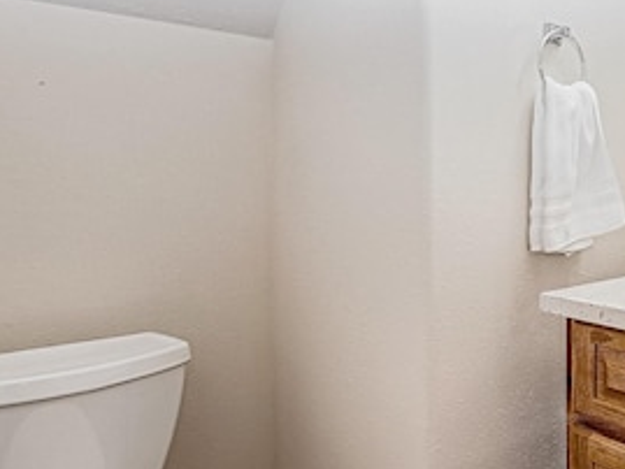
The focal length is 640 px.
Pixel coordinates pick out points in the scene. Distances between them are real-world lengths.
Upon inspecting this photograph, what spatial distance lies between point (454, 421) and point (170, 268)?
0.83 meters

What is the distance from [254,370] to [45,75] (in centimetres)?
88

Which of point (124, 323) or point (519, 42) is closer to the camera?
point (519, 42)

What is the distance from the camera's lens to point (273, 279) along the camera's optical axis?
1828mm

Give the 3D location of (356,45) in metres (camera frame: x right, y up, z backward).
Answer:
(0.09, 0.40, -1.32)

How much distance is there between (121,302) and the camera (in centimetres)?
170

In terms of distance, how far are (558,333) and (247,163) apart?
0.91 meters

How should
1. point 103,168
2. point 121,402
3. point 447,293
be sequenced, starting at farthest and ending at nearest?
point 103,168 → point 121,402 → point 447,293

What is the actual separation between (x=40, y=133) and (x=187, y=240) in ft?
1.31

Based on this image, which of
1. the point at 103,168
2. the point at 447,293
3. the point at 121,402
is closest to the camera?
the point at 447,293

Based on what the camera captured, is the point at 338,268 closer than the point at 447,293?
No

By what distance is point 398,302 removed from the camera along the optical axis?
125 cm

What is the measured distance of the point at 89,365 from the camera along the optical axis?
1395 millimetres

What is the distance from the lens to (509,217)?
1231 mm

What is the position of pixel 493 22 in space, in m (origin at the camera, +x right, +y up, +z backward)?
(0.35, 0.41, -1.16)

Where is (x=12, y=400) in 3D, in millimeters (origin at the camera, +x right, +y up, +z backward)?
(-474, -262, -1303)

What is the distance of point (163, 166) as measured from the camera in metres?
1.70

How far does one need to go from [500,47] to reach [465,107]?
154 mm

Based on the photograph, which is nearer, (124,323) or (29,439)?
(29,439)

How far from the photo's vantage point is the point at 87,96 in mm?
1609

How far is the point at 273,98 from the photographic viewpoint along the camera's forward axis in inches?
69.8

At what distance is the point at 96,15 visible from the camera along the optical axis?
1589 mm

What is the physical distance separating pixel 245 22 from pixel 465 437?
3.69 ft
